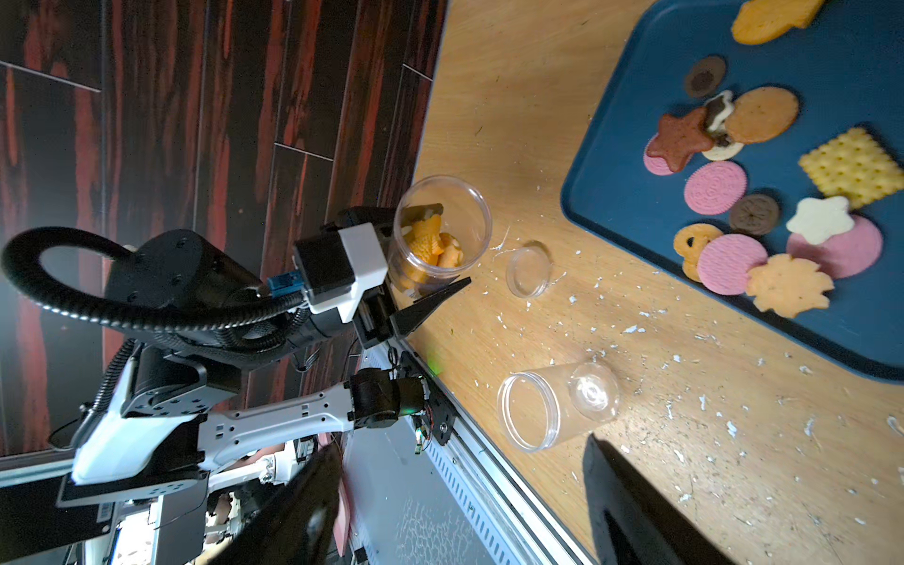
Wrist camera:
Operator: Should the camera swing left or right to bring the blue tray seen at 641,210 toward the centre of the view?
Robot: Right.
Operator: Could the gripper sweep through the whole right half of the photo and hit the part of the blue tray seen at 641,210?
Robot: Yes.
